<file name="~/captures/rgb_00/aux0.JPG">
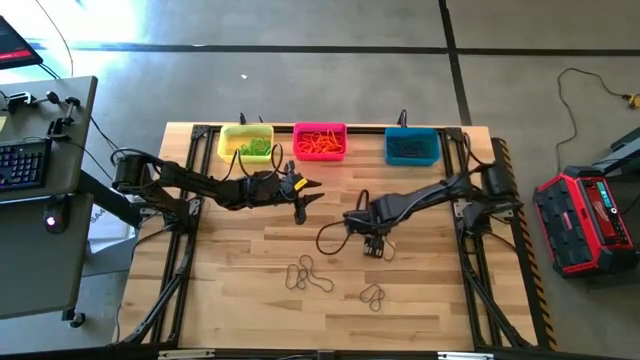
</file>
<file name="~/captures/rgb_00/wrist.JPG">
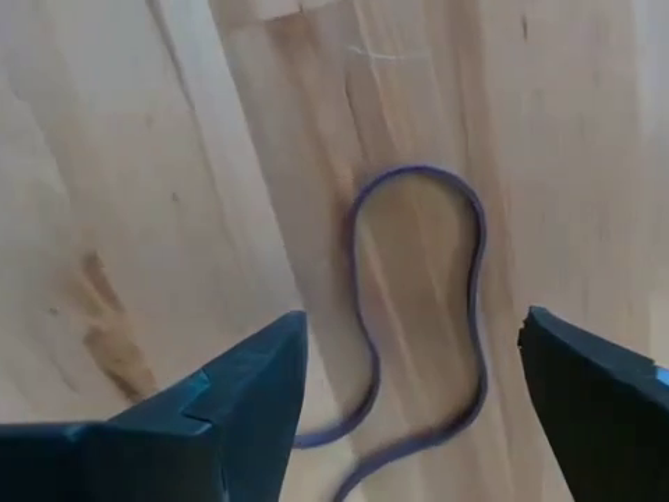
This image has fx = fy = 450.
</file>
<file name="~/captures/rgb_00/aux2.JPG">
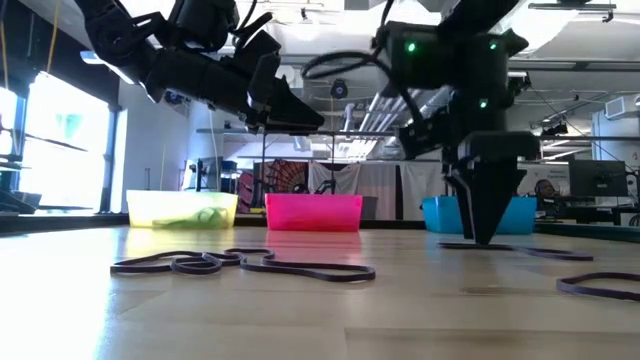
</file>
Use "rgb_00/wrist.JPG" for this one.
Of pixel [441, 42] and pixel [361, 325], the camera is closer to pixel [441, 42].
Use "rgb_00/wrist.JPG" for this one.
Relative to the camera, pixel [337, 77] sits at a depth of 9.9 cm.
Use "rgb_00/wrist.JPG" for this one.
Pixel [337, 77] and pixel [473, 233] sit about 4.8 cm from each other.
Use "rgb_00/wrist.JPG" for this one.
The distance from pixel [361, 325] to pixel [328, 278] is 1.6 cm.
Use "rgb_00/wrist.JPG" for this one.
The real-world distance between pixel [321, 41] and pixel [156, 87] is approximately 3.7 cm.
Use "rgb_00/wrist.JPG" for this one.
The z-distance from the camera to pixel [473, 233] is 10.8 cm.
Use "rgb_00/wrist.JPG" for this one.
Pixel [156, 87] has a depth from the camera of 10.2 cm.
